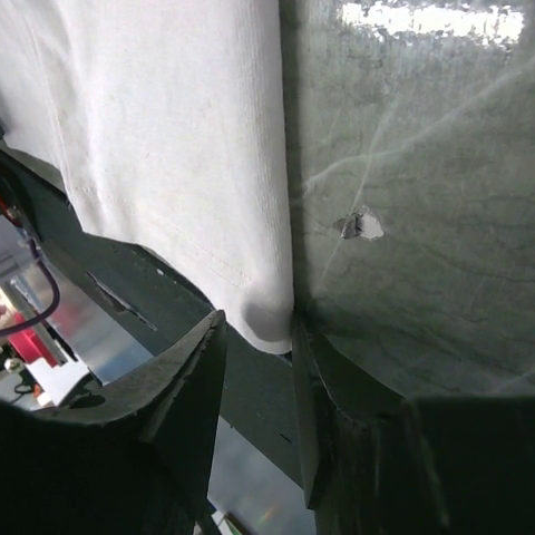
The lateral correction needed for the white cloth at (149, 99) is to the left.
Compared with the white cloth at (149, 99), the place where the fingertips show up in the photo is lower.
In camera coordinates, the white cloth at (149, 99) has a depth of 5.4 inches.
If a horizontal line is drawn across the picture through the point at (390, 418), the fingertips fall above it.
